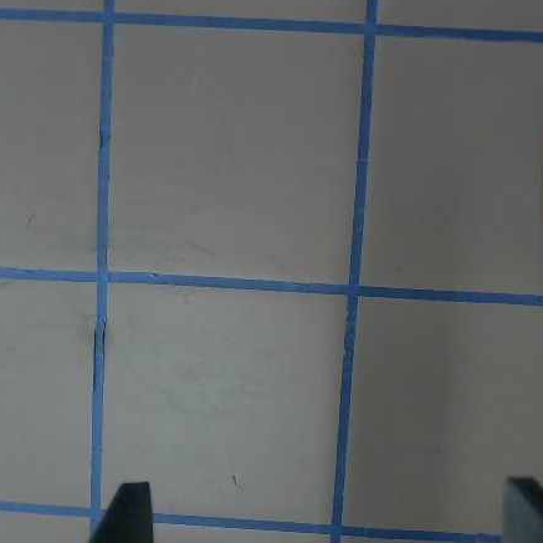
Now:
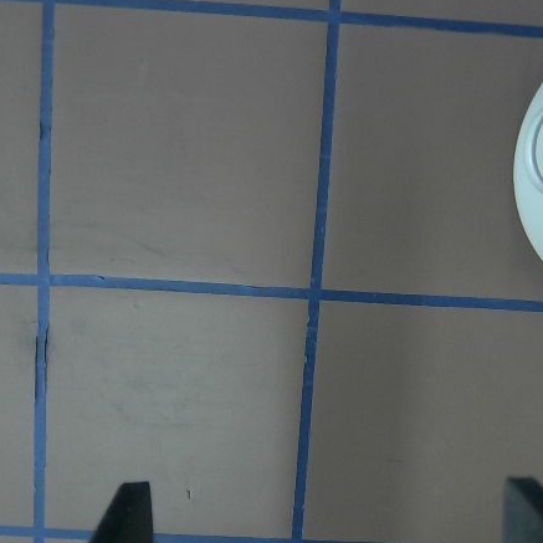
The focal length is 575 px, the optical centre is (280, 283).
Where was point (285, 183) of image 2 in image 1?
[324, 185]
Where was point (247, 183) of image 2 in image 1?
[289, 186]
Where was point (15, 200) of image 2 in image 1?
[77, 204]
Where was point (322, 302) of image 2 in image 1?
[360, 298]
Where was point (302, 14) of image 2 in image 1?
[340, 28]
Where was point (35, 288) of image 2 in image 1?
[94, 285]
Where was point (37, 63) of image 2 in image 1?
[98, 79]
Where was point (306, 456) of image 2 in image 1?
[345, 445]
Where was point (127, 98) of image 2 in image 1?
[179, 109]
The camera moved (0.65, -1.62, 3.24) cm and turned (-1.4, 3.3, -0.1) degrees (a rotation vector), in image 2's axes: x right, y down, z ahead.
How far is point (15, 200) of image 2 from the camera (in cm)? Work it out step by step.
Match in image 1: (77, 204)
Lens distortion: small
With the camera's turn undone = (77, 204) rotated by (1.4, -3.3, 0.1) degrees = (38, 187)
Disparity in x = 38 - 15 = 23 px
Pixels from centre = 38 - 280 = -242 px
Depth = (focal length * move right - pixels from centre * move ahead) / disparity = (575 * 0.65 - (-242) * 3.24) / 23 = (373.75 - (-784.08)) / 23 = 1157.83 / 23 = 50.3 cm
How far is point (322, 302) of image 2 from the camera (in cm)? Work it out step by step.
Match in image 1: (360, 298)
Lens distortion: small
With the camera's turn undone = (360, 298) rotated by (1.4, -3.3, 0.1) degrees = (326, 284)
Disparity in y = 284 - 302 = -18 px
Pixels from centre = 284 - 283 = 1 px
Depth = (focal length * move down - pixels from centre * move ahead) / disparity = (575 * (-1.62) - 1 * 3.24) / (-18) = (-931.5 - 3.24) / (-18) = -934.74 / (-18) = 51.9 cm
